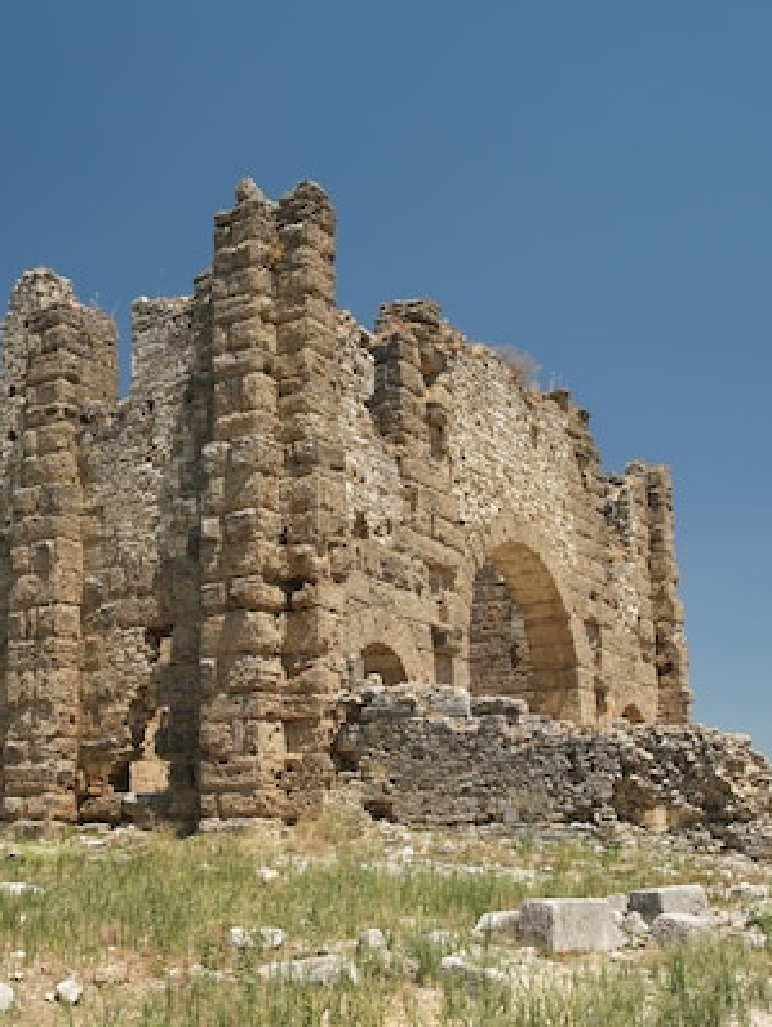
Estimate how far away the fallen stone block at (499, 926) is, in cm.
755.5
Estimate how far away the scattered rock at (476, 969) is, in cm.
618.6
